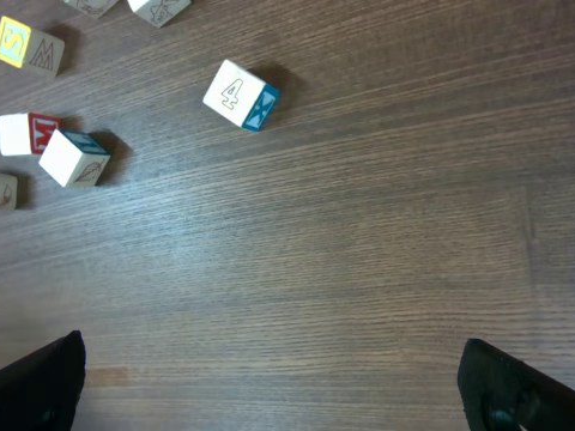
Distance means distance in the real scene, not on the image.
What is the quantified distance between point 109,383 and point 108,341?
0.035 meters

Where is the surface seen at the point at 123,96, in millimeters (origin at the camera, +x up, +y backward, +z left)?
(89, -283, 122)

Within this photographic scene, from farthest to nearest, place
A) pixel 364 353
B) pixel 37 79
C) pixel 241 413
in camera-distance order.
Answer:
pixel 37 79
pixel 241 413
pixel 364 353

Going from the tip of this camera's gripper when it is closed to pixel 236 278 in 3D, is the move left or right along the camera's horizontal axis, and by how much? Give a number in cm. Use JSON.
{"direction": "left", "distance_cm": 3.2}

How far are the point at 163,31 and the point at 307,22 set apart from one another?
0.341 feet

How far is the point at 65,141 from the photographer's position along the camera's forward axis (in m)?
0.263

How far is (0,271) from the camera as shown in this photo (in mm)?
330

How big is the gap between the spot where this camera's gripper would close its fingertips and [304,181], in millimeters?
169

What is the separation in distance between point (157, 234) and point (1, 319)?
185mm

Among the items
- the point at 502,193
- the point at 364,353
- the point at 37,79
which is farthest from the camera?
the point at 37,79

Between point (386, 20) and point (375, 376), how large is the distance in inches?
8.69

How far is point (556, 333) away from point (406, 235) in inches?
3.83

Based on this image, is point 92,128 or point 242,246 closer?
point 242,246

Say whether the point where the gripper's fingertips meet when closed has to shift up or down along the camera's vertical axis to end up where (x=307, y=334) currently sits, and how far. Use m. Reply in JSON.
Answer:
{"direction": "down", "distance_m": 0.045}

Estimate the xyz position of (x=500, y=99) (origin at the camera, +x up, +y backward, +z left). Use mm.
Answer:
(65, -221, -119)

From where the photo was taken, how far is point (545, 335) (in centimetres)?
22.5

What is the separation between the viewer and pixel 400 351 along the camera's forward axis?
24.6cm

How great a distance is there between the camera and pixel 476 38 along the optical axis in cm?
22.1

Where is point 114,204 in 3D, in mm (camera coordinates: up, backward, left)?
(9, -293, 133)

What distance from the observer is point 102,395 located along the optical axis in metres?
0.312

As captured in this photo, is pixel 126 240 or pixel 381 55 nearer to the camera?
pixel 381 55

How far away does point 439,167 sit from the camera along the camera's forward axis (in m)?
0.232

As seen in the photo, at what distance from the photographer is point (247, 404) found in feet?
0.911

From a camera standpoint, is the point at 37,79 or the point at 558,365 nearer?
the point at 558,365

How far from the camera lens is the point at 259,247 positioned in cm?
26.5

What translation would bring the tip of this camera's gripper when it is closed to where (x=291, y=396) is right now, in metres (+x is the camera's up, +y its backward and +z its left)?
(-0.091, -0.173, -0.007)

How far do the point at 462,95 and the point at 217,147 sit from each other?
15.6cm
